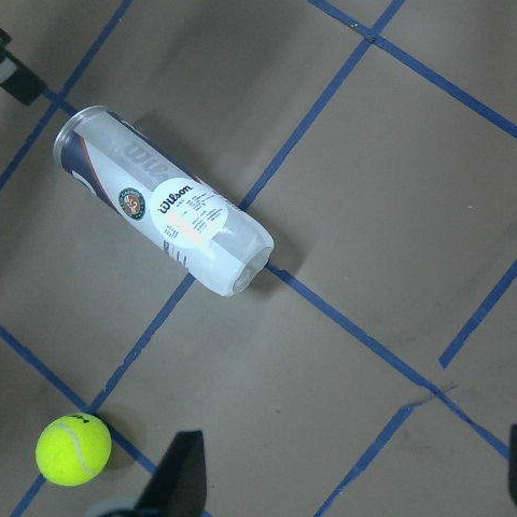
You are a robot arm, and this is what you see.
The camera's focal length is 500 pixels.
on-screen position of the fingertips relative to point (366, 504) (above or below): above
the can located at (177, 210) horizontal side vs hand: left
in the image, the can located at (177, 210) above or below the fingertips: above
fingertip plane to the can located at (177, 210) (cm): 28
